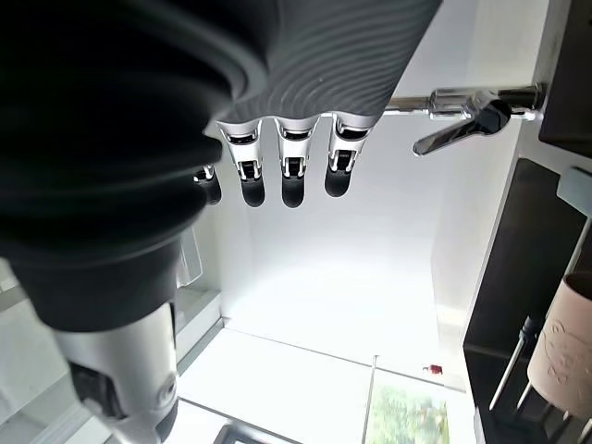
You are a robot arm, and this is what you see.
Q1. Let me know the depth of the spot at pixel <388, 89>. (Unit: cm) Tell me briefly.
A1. The spot at pixel <388, 89> has a depth from the camera of 9.4 cm.

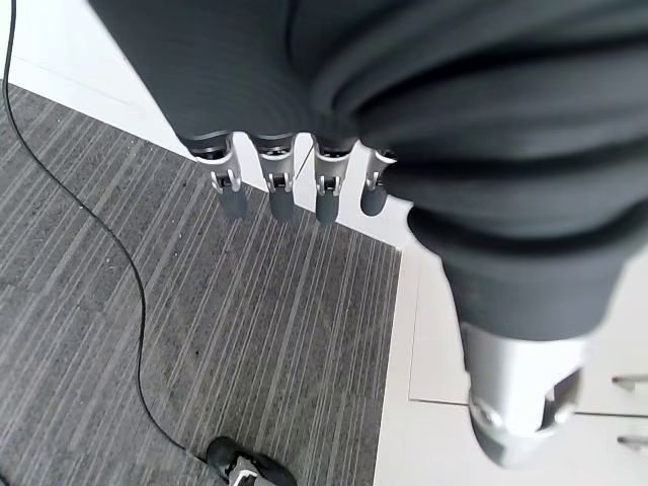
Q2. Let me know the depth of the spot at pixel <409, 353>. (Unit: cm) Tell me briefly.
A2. The spot at pixel <409, 353> has a depth from the camera of 73.9 cm.

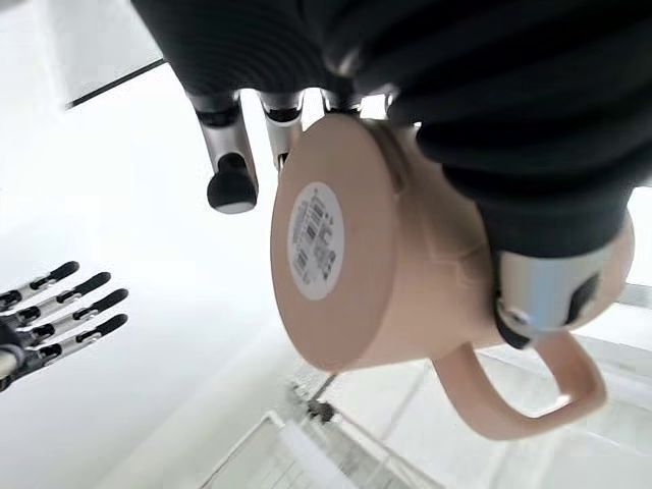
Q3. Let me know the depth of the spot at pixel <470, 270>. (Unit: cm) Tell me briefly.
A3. The spot at pixel <470, 270> has a depth from the camera of 8.6 cm.

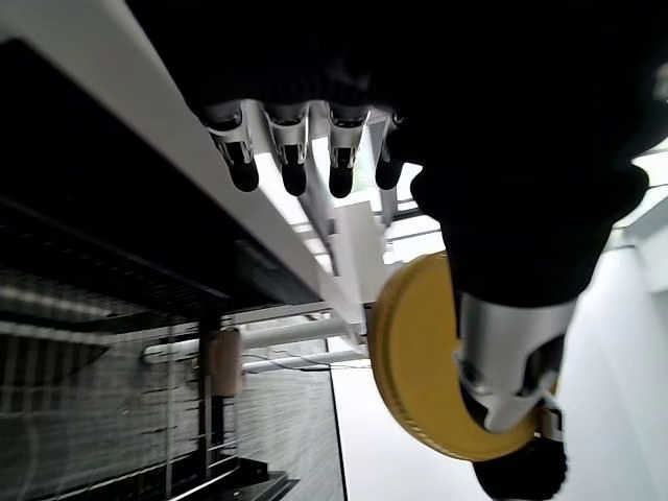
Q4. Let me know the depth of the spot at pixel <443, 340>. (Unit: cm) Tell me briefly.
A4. The spot at pixel <443, 340> has a depth from the camera of 28.8 cm.

